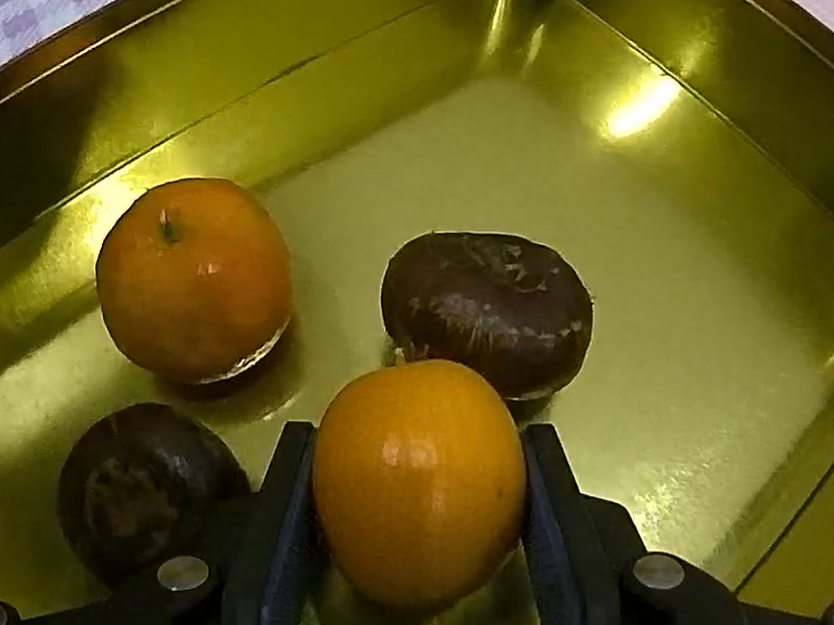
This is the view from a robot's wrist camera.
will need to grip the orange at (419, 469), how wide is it 1.3 inches.
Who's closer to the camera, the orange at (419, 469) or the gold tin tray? The orange.
